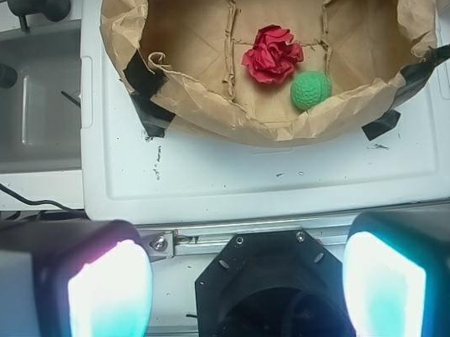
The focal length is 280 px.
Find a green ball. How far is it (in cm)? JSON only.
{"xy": [311, 86], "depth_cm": 26.4}
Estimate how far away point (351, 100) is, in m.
0.172
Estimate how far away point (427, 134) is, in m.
0.286
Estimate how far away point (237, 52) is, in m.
0.302
